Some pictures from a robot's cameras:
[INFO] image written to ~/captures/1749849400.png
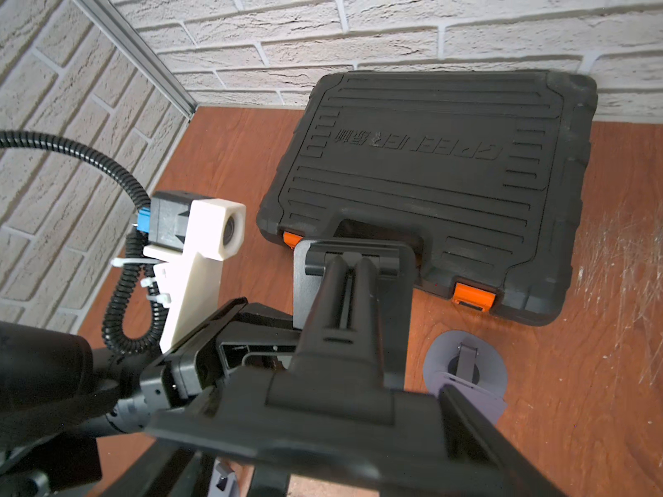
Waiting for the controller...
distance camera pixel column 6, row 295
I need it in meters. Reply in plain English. In camera coordinates, pixel column 6, row 295 has a depth of 0.499 m.
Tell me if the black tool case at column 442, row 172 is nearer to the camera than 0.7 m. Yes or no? Yes
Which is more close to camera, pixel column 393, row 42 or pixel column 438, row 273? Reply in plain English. Of pixel column 393, row 42 and pixel column 438, row 273, nearest the camera position is pixel column 438, row 273.
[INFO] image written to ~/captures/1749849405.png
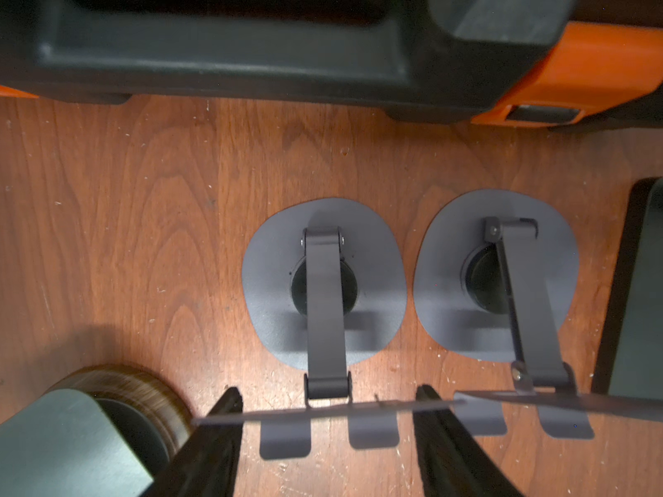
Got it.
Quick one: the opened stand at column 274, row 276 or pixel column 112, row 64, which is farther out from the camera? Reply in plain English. In terms of distance to the camera, between pixel column 112, row 64 and the opened stand at column 274, row 276 the larger belongs to the opened stand at column 274, row 276.
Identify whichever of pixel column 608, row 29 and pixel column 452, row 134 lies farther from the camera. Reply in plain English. Between pixel column 608, row 29 and pixel column 452, row 134, the more distant from the lens is pixel column 452, row 134.
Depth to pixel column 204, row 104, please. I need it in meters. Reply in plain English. The distance from the camera to pixel column 204, row 104 is 0.138 m.
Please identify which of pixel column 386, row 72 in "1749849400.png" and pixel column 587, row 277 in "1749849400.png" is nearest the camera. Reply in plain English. Checking pixel column 386, row 72 in "1749849400.png" against pixel column 587, row 277 in "1749849400.png", the one with less depth is pixel column 587, row 277 in "1749849400.png".
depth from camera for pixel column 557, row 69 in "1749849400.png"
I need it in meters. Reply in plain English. The camera is separated from pixel column 557, row 69 in "1749849400.png" by 0.347 m.
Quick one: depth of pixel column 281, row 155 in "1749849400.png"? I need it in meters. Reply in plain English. Relative to the camera, pixel column 281, row 155 in "1749849400.png" sits at a depth of 0.528 m.
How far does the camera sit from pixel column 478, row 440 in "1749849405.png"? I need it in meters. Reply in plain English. The range from the camera to pixel column 478, row 440 in "1749849405.png" is 0.157 m.
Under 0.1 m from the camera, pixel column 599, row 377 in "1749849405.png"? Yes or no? No
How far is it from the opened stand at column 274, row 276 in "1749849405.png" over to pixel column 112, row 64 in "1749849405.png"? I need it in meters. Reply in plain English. Pixel column 112, row 64 in "1749849405.png" lies at a distance from the opened stand at column 274, row 276 in "1749849405.png" of about 0.098 m.
